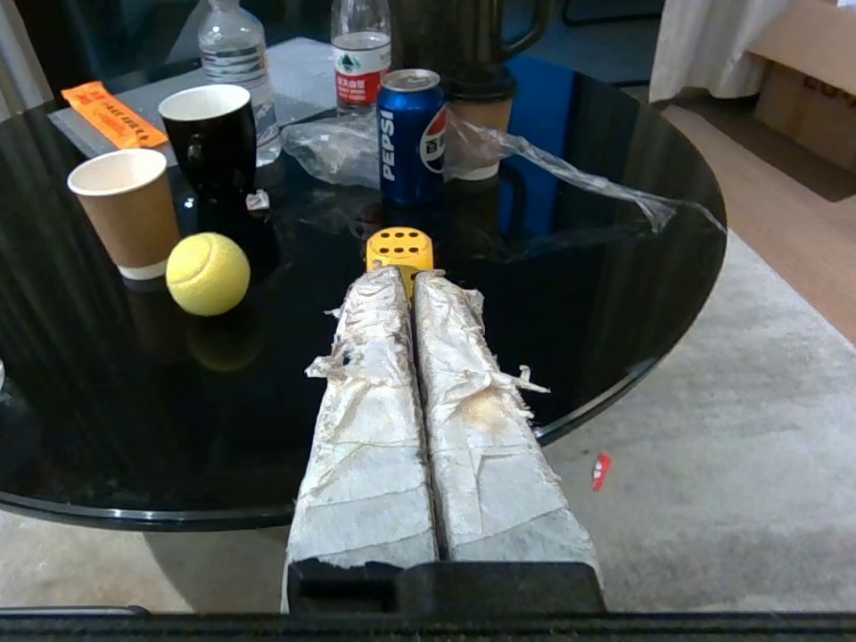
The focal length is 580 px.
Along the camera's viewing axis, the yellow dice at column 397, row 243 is 44.4 cm out.
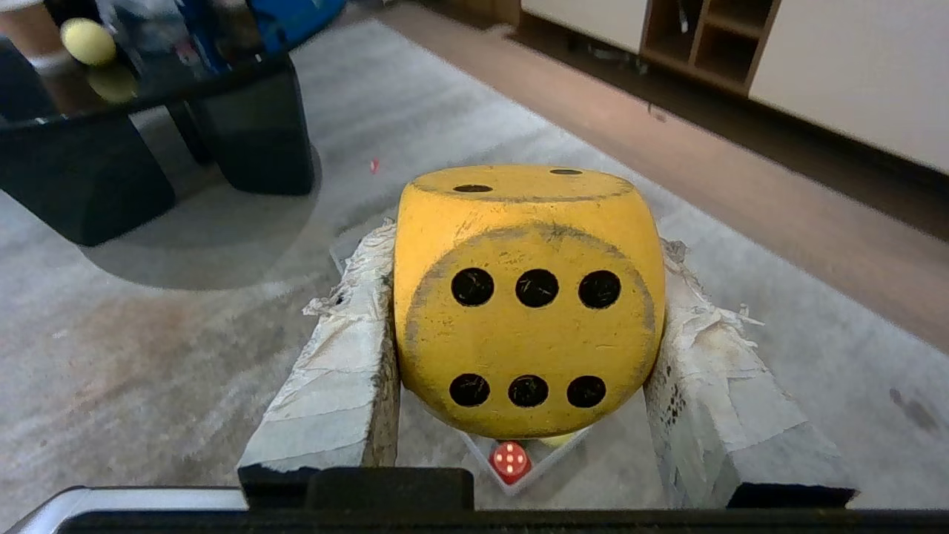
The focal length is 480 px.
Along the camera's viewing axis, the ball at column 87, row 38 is 75.7 cm out.
